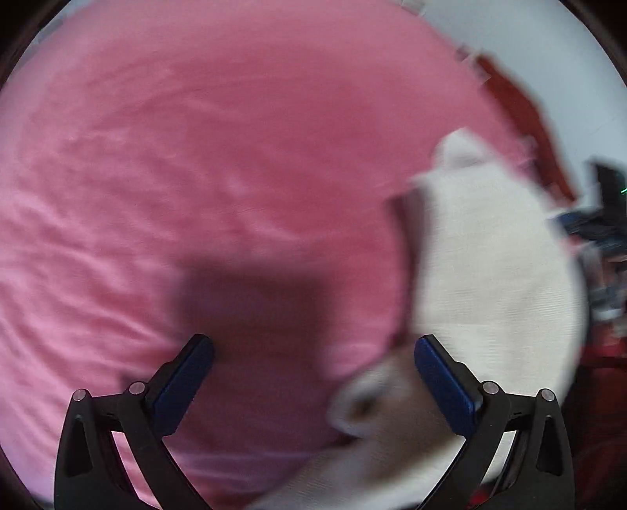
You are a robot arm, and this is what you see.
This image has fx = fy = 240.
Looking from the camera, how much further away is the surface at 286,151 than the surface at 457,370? ~2.5 in
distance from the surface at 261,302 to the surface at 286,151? ~3.6 in
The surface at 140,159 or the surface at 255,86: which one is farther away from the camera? the surface at 255,86
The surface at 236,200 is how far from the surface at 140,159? ~2.9 in
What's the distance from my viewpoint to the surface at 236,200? ~5.1 in
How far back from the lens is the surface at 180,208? ~4.7 in
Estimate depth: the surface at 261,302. ~4.9 in
